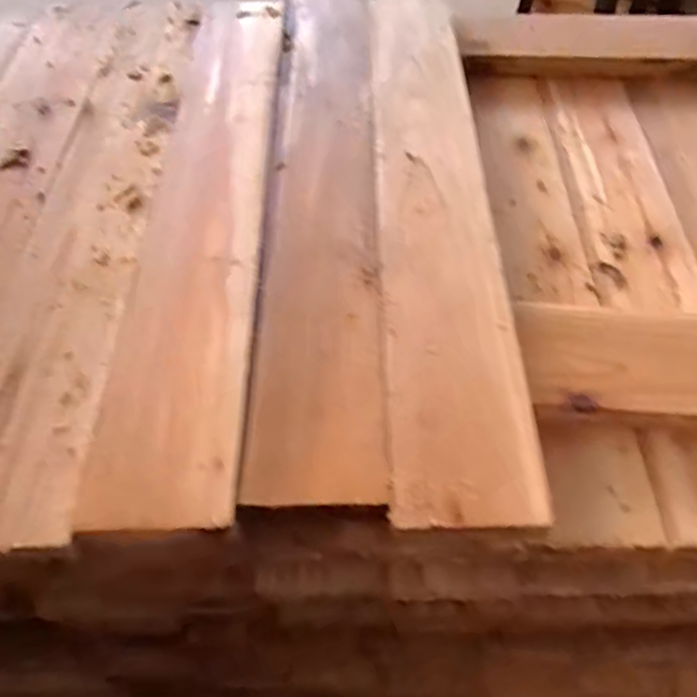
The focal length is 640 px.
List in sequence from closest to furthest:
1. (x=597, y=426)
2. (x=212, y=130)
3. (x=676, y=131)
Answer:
(x=597, y=426)
(x=212, y=130)
(x=676, y=131)

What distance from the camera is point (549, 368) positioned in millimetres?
351

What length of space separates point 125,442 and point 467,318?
0.19 metres

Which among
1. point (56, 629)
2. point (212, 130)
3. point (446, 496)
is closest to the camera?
point (446, 496)

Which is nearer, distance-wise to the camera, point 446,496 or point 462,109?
point 446,496

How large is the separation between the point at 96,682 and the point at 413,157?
0.47 metres

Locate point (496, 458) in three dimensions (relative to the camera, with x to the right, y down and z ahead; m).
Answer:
(0.069, 0.052, 0.302)

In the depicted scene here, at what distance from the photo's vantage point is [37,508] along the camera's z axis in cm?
29.2

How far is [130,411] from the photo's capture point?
325mm

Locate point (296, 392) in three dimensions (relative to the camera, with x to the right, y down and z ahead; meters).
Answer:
(-0.026, 0.022, 0.322)

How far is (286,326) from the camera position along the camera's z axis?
34.7 cm

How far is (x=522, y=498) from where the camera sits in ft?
0.95

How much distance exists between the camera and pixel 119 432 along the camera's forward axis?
12.56 inches

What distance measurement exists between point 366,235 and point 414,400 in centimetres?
11.7

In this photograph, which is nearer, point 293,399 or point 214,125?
point 293,399

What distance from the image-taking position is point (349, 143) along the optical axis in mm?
452

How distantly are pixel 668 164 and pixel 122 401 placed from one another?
428 millimetres

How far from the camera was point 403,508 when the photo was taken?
0.951ft

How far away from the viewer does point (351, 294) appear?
364mm

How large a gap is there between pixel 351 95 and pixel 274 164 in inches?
3.86

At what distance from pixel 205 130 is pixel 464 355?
0.26 metres

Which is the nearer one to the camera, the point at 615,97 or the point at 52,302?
the point at 52,302

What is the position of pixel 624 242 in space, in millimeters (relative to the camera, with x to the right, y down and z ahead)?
(188, -72, 438)
